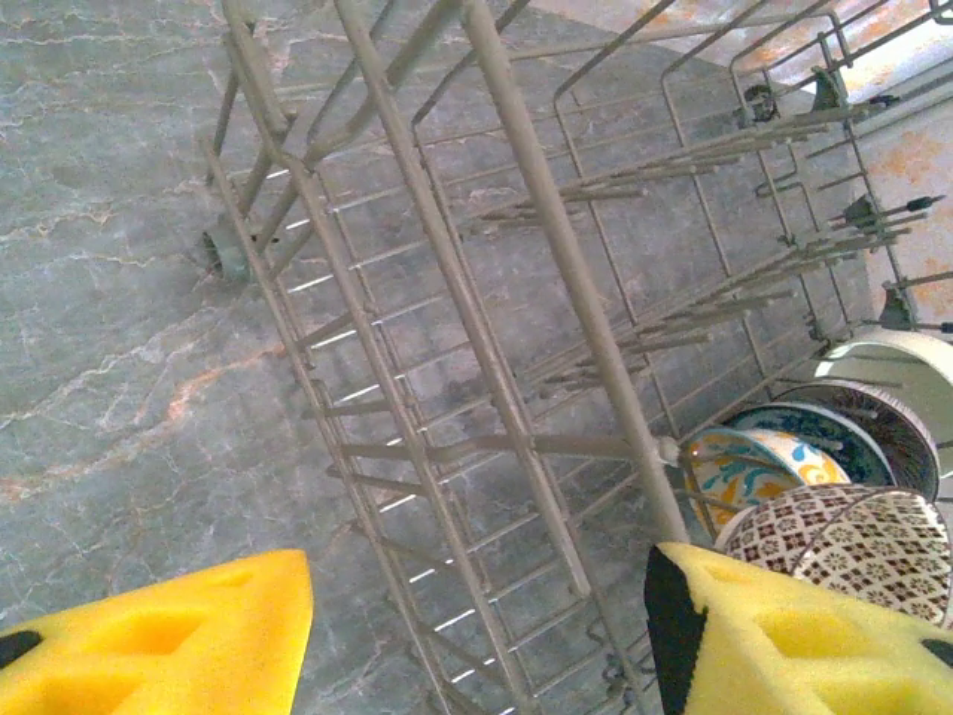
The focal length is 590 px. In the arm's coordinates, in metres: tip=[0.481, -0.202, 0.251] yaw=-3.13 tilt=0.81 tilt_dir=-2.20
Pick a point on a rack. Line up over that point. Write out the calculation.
Rack: pixel (471, 499)
Spot straight below the gripper: (236, 498)
Offset right in the image ≈ 0.135 m
Offset up in the image ≈ -0.006 m
Image right, in the arm's axes = (cos(yaw), sin(yaw)) = (cos(-3.13), sin(-3.13)) = (-1.000, -0.012)
Image up, in the arm's axes = (-sin(yaw), cos(yaw)) = (0.012, -1.000)
Move = offset right * image right + offset up * image up = 0.135 * (-1.000, -0.012) + (-0.006) * (0.012, -1.000) = (-0.135, 0.004) m
Goal = tip + move = (0.481, -0.202) + (-0.135, 0.004) = (0.346, -0.198) m
Distance to move = sqrt((-0.135)^2 + 0.004^2) = 0.135 m
Already lined up (within 0.02 m)? 0.135 >= 0.02, so no
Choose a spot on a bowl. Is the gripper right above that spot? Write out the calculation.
Bowl: pixel (871, 544)
Spot straight below the gripper: (236, 498)
Offset right in the image ≈ 0.221 m
Offset up in the image ≈ -0.019 m
Image right, in the arm's axes = (cos(yaw), sin(yaw)) = (cos(-3.13), sin(-3.13)) = (-1.000, -0.012)
Image up, in the arm's axes = (-sin(yaw), cos(yaw)) = (0.012, -1.000)
Move = offset right * image right + offset up * image up = 0.221 * (-1.000, -0.012) + (-0.019) * (0.012, -1.000) = (-0.221, 0.016) m
Goal = tip + move = (0.481, -0.202) + (-0.221, 0.016) = (0.260, -0.186) m
Distance to move = sqrt((-0.221)^2 + 0.016^2) = 0.222 m
Lined up (within 0.02 m)? 0.222 >= 0.02, so no
